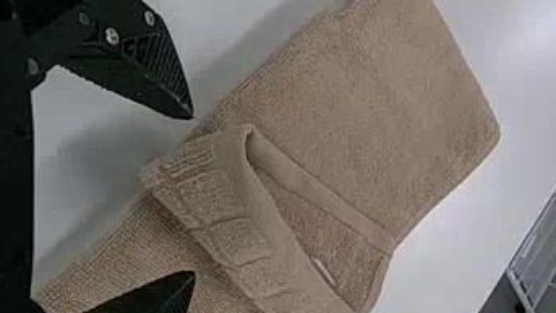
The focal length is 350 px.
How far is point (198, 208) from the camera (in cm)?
17.6
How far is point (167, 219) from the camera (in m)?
0.193
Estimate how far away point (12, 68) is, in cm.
9.3
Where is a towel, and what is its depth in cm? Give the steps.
Location: (368, 104)
Edges: (199, 124), (383, 279)
Apparent size = sqrt((383 - 199)**2 + (279 - 124)**2) = 241 px
Physical size ~ 16.3 cm
Distance from the camera = focal length * physical size / apparent size = 350 * 16.3 / 241 = 23.7 cm
